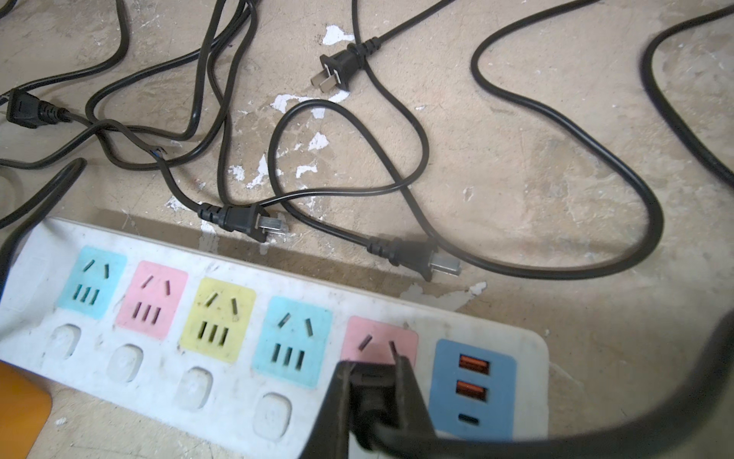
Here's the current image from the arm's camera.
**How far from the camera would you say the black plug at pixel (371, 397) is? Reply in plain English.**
Close to 78 mm.

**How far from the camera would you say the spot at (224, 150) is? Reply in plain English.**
Close to 193 mm.

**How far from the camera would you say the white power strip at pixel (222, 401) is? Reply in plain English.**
Close to 114 mm.

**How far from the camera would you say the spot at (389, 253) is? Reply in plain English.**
Close to 145 mm.

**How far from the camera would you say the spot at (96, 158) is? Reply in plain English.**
Close to 213 mm.

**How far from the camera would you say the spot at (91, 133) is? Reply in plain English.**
Close to 211 mm.

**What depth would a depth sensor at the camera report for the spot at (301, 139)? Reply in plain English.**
The depth is 194 mm.

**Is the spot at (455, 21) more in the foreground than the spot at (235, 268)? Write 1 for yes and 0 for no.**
0

